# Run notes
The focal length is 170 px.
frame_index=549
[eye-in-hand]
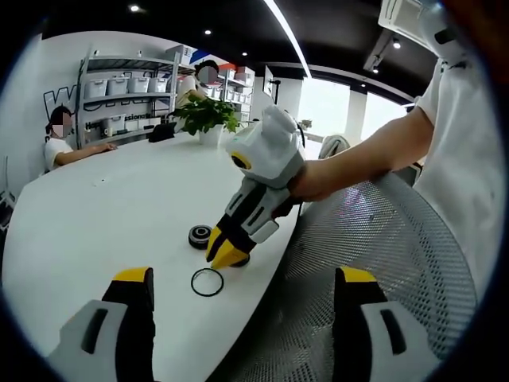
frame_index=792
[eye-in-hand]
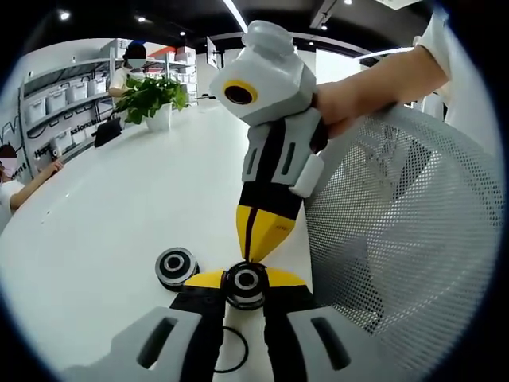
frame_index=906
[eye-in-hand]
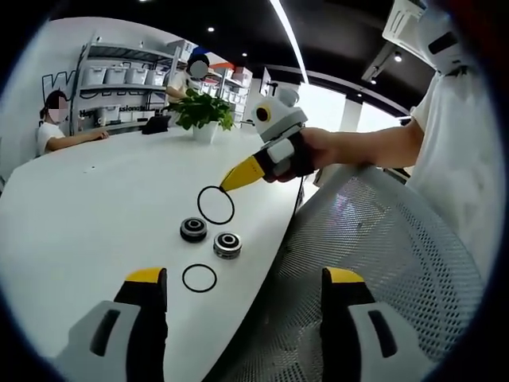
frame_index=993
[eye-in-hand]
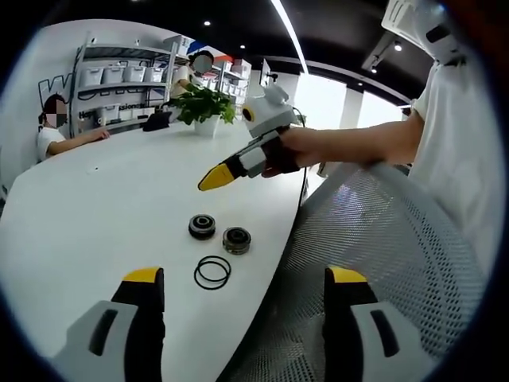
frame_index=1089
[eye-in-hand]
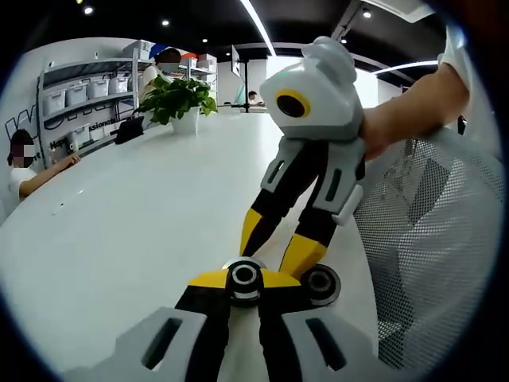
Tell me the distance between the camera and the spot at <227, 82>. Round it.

Roughly 468 centimeters.

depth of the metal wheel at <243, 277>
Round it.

Looks like 12 centimeters.

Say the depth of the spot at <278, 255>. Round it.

That's 16 centimeters.

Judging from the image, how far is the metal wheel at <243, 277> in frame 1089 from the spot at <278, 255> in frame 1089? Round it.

It comes to 5 centimeters.

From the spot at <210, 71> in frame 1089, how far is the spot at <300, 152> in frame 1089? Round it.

roughly 484 centimeters

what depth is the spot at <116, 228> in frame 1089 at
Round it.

About 18 centimeters.

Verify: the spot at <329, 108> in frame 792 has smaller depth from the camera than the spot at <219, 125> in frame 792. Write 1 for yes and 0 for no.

1

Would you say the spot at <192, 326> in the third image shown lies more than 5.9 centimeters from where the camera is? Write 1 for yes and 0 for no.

1

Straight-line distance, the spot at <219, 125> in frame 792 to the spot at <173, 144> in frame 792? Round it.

I get 26 centimeters.

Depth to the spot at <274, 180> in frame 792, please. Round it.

13 centimeters from the camera.

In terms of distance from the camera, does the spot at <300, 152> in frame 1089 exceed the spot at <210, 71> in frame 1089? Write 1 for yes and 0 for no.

0

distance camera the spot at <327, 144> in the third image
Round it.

24 centimeters or so.

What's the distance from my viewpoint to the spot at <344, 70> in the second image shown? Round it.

Close to 383 centimeters.

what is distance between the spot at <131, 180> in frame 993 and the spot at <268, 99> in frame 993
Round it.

They're about 38 centimeters apart.

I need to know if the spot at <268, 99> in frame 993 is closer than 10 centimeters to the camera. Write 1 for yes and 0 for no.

0

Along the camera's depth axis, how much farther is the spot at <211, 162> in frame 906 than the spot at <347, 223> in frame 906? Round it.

Just about 39 centimeters.

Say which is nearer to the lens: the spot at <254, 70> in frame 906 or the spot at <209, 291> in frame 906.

The spot at <209, 291> in frame 906 is closer.

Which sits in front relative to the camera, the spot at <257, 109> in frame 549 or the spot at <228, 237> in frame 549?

The spot at <228, 237> in frame 549 is closest.

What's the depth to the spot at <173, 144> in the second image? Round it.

The camera is 48 centimeters from the spot at <173, 144> in the second image.

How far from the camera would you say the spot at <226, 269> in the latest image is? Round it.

Its depth is about 11 centimeters.

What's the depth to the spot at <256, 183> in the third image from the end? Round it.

Roughly 50 centimeters from the viewpoint.

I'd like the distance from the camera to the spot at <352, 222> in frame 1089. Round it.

20 centimeters from the camera.

